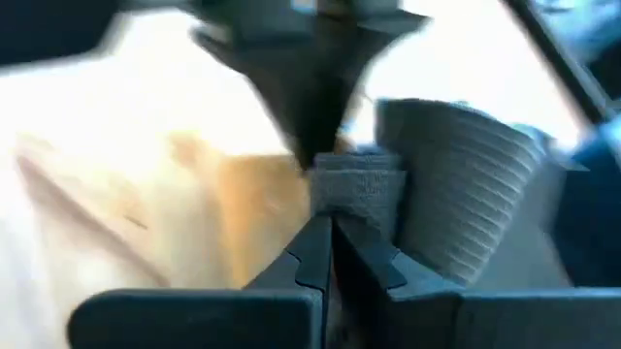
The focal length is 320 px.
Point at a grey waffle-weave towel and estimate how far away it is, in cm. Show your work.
Pixel: (473, 158)
Edge pixels: (378, 142), (513, 215)
Apparent size = √((513 − 378)² + (215 − 142)²) = 153 px
Real size ≈ 4.7 cm
Distance from the camera = focal length × real size ÷ apparent size = 320 × 4.7 ÷ 153 = 9.8 cm
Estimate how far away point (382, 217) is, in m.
0.101
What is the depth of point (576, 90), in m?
0.387
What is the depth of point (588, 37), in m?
2.276
